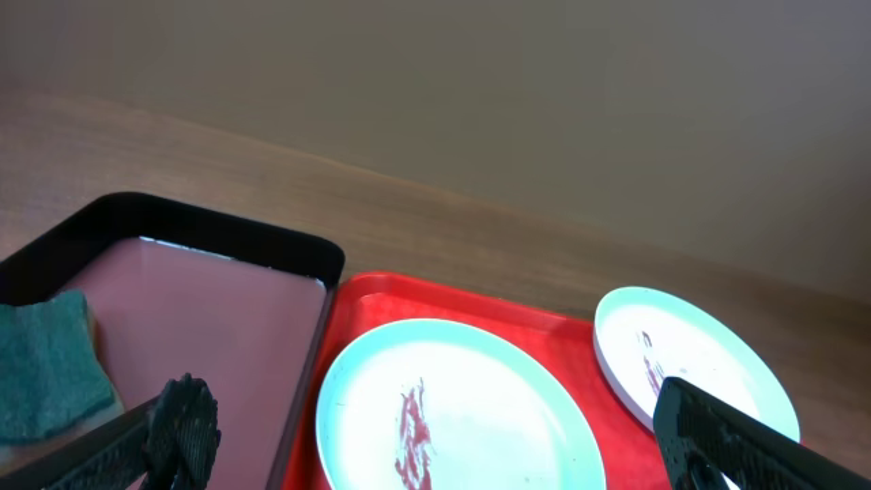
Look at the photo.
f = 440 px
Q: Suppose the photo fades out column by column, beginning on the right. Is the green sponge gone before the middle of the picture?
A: no
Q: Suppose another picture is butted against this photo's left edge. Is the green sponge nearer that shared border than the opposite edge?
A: yes
